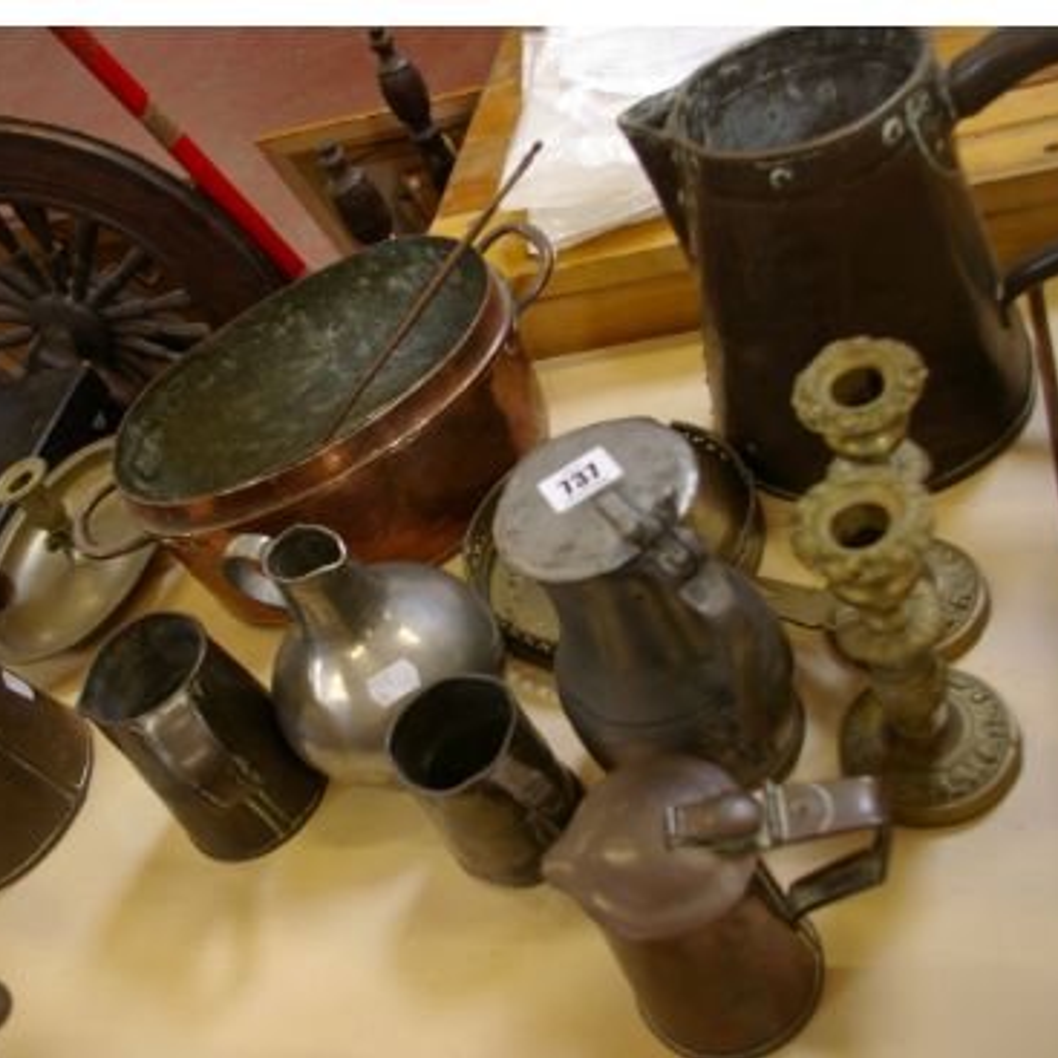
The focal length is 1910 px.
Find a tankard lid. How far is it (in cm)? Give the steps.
Pixel: (592, 500)
Endpoints: (500, 552), (690, 445)
Span in pixels = sqrt((690 - 500)^2 + (552 - 445)^2) = 218 px
Real span: about 11.8 cm
Distance = focal length * real span / span in pixels = 1910 * 11.8 / 218 = 103.4 cm
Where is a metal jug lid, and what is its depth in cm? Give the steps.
Pixel: (647, 854)
Endpoints: (554, 883), (748, 799)
Span in pixels = sqrt((748 - 554)^2 + (883 - 799)^2) = 211 px
Real span: about 10.6 cm
Distance = focal length * real span / span in pixels = 1910 * 10.6 / 211 = 96.0 cm
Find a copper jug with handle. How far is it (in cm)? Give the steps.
Pixel: (713, 895)
Endpoints: (606, 776), (814, 1007)
Span in pixels = sqrt((814 - 606)^2 + (1007 - 776)^2) = 311 px
Real span: about 15.8 cm
Distance = focal length * real span / span in pixels = 1910 * 15.8 / 311 = 97.0 cm
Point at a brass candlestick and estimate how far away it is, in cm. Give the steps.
Pixel: (900, 655)
Endpoints: (840, 465), (958, 820)
Span in pixels = sqrt((958 - 840)^2 + (820 - 465)^2) = 374 px
Real span: about 20.3 cm
Distance = focal length * real span / span in pixels = 1910 * 20.3 / 374 = 103.7 cm
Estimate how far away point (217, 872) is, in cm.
132.9
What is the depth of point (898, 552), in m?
0.929
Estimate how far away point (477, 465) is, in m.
1.383
